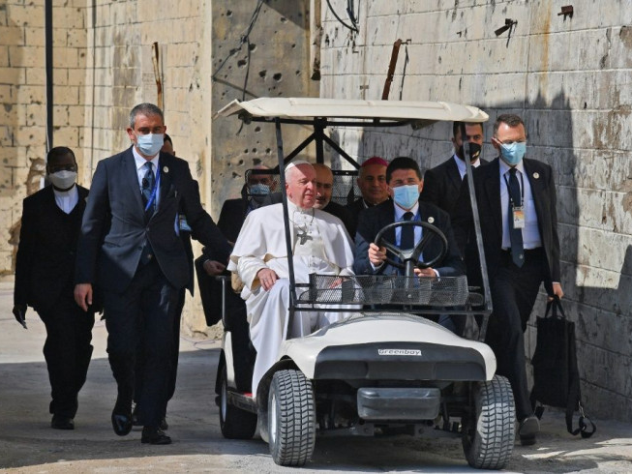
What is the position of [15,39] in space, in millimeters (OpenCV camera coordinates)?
(-3585, -2365, 33161)

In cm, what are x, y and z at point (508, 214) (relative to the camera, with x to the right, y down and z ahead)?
(99, -12, 1430)

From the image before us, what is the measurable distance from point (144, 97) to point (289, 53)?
4.45m

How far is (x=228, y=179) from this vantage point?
25.3 metres

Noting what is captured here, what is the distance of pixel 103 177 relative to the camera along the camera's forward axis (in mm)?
14126

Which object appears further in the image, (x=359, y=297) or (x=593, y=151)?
(x=593, y=151)

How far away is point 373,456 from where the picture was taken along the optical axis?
13.4 metres

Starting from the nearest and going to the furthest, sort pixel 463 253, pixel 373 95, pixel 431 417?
pixel 431 417 < pixel 463 253 < pixel 373 95

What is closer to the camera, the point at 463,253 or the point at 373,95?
the point at 463,253

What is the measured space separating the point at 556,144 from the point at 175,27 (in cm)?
1211

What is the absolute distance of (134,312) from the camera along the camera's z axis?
556 inches

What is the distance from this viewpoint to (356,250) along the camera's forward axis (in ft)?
44.4

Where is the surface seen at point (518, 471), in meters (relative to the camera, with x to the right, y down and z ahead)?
(0.90, 1.04, 12.33)

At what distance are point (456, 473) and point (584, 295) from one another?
384 cm

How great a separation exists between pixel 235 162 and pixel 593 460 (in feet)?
42.1

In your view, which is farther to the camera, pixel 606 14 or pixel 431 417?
pixel 606 14

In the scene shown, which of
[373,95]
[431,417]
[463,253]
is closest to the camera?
[431,417]

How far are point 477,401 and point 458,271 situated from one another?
1.14 metres

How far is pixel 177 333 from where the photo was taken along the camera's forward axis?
14.8 m

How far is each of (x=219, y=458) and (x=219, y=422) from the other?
13.8 feet

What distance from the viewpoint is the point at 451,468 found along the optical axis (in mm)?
12327

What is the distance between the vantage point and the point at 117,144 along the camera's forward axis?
32.0 meters

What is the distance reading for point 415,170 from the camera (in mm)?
13359
